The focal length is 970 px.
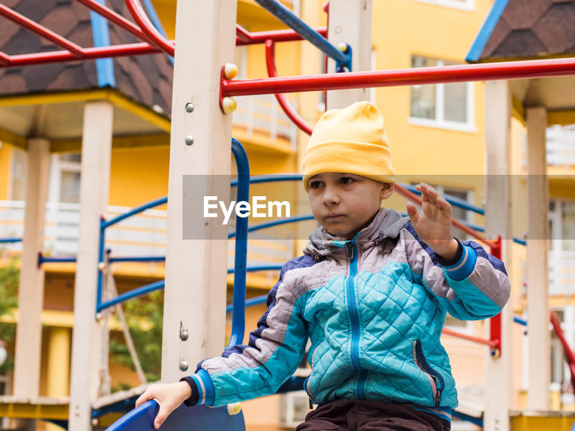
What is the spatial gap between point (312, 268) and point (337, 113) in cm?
43

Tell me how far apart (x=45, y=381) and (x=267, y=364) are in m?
16.0

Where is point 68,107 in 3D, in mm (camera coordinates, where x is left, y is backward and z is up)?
(1562, -6954, 770)

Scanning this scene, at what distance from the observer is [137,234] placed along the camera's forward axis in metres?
17.6

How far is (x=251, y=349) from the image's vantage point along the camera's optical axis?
2601 mm

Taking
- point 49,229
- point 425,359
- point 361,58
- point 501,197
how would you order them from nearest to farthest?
point 425,359, point 361,58, point 501,197, point 49,229

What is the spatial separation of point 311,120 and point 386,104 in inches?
60.5

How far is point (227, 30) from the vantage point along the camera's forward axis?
2.85 m

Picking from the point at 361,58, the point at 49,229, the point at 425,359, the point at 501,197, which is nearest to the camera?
the point at 425,359

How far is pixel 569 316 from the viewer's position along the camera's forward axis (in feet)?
67.9

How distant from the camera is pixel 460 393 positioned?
18243mm

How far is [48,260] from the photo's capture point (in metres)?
7.65

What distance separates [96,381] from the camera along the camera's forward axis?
6.20 meters

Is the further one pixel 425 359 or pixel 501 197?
pixel 501 197

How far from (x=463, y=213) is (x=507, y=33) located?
51.2ft

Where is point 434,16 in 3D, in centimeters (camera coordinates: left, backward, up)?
(-310, -2029, 419)

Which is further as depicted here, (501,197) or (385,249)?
(501,197)

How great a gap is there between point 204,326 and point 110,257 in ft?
14.8

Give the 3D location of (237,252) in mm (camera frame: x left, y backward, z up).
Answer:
(154, -2973, -113)

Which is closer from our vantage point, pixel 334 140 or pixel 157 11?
pixel 334 140

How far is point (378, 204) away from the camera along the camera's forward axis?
8.61ft

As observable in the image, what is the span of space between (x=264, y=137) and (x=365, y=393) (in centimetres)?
1624

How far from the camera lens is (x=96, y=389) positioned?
6175 millimetres
